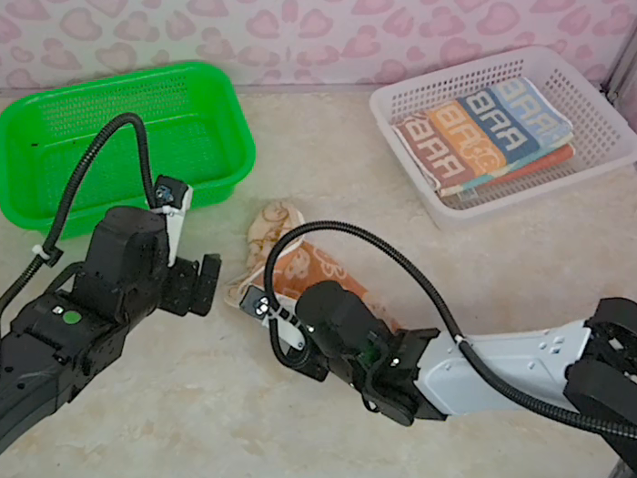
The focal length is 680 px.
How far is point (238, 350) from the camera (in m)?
0.92
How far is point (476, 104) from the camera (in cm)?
112.0
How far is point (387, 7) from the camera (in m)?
1.14
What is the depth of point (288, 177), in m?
1.11
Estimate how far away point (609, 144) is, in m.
1.05
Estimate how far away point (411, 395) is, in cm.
64.8
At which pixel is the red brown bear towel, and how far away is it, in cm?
(562, 153), 109.1 cm
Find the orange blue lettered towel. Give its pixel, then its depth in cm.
(509, 129), 109.5 cm
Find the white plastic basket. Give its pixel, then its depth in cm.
(520, 126), 110.1 cm
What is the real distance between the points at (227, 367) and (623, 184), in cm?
70.6
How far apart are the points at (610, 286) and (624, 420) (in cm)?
58.5
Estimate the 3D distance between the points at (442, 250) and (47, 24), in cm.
74.3
